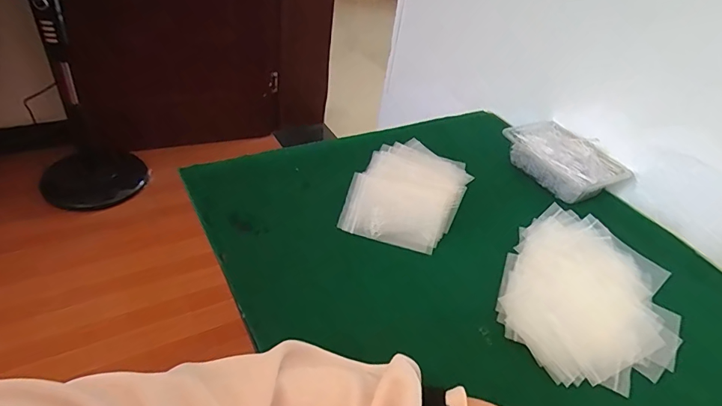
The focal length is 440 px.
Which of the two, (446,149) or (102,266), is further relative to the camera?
(102,266)

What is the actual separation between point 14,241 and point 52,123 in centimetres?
53.0

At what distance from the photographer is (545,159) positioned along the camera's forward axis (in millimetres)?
693

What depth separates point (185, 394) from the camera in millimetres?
298

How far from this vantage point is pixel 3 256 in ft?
4.566

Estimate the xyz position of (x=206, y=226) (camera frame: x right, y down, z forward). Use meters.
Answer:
(-0.188, 0.029, 0.536)

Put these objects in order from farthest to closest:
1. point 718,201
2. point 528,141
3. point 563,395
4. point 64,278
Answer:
1. point 64,278
2. point 528,141
3. point 718,201
4. point 563,395

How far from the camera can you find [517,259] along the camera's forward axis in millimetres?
544

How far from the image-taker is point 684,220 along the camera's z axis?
0.637 m

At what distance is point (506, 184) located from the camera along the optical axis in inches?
28.23

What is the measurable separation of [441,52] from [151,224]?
114.9 cm

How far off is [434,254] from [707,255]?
401mm

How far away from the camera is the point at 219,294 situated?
1.377 meters

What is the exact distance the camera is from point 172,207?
1.606 metres

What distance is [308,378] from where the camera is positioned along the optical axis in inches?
13.81

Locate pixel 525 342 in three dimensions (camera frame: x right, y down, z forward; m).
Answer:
(0.178, 0.151, 0.477)

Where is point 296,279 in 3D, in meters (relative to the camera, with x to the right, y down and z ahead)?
(-0.079, 0.094, 0.537)

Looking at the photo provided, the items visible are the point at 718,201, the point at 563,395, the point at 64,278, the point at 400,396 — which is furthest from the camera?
the point at 64,278

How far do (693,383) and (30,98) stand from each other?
1873 millimetres

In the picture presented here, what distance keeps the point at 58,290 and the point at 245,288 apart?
110.2 centimetres

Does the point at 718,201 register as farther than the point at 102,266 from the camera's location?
No

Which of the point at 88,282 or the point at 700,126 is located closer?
the point at 700,126

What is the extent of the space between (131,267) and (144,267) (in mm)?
39
